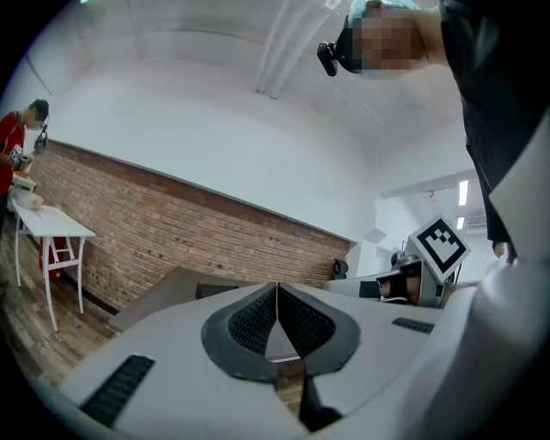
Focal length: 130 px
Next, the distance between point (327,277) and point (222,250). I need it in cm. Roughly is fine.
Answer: Estimated: 126 cm.
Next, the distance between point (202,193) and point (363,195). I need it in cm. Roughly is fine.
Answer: Estimated: 206 cm.
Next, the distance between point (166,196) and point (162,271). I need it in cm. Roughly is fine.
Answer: Estimated: 63 cm.
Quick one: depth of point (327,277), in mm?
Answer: About 1465 mm from the camera.
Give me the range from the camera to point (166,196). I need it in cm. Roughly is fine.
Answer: I'd say 90 cm.
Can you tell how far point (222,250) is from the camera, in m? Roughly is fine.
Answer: Its depth is about 1.05 m.
